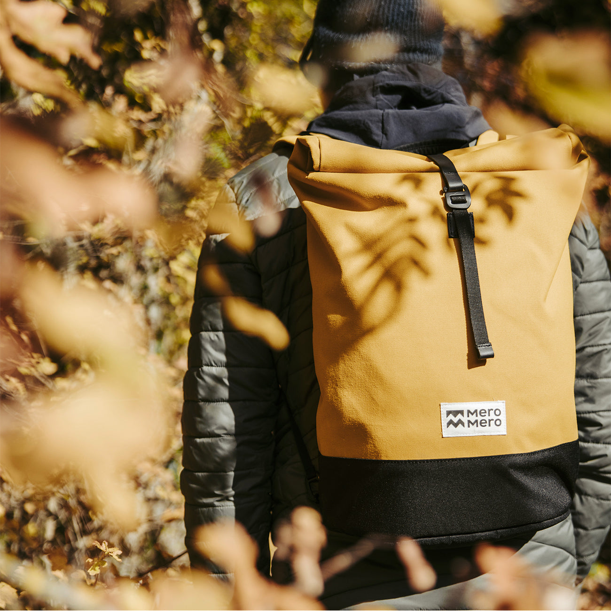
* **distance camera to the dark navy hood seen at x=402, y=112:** 763mm.
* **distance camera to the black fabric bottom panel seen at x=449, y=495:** 665mm.
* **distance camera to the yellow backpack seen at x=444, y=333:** 669mm.
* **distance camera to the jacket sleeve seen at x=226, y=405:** 800mm.
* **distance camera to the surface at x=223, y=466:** 799mm.
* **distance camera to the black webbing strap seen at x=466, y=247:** 678mm.
